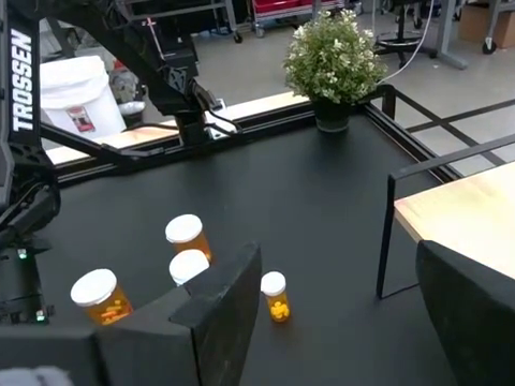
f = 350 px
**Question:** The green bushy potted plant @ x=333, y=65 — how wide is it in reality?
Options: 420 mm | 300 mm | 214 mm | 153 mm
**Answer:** 153 mm

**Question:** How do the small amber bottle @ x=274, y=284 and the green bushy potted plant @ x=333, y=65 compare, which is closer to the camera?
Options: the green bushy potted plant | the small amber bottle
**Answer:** the small amber bottle

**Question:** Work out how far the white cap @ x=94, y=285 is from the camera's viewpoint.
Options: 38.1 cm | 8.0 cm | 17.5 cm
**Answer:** 38.1 cm

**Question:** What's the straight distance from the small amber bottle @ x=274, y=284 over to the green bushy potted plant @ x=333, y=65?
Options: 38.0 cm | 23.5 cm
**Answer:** 38.0 cm

